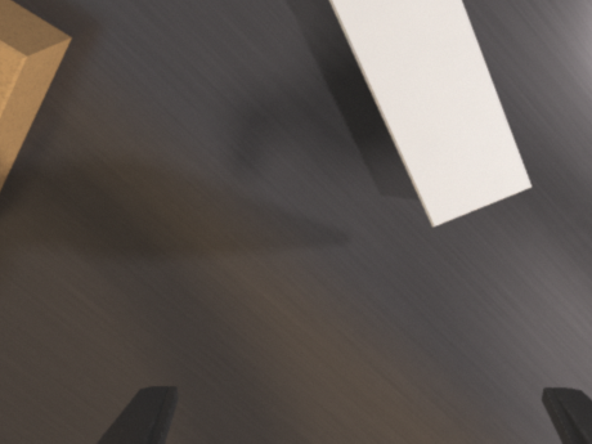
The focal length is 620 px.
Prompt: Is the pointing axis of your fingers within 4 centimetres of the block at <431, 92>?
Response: nope

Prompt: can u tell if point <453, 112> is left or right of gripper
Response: I'd say right.

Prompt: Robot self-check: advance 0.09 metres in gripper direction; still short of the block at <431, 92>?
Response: nope

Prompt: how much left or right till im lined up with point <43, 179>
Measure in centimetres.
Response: It comes to 10.6 centimetres to the left.

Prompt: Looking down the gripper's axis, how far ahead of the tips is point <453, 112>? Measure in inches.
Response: Point <453, 112> is 2.0 inches ahead.

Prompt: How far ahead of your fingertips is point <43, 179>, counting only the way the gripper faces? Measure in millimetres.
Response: Roughly 76 millimetres.

